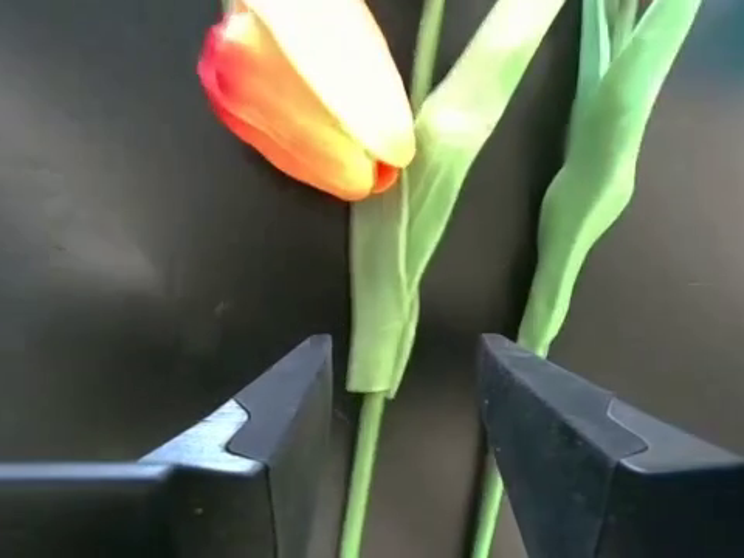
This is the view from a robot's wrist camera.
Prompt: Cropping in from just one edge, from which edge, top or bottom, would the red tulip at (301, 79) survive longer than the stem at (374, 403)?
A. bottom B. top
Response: A. bottom

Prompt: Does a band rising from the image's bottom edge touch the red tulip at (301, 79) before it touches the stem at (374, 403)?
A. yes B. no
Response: B. no

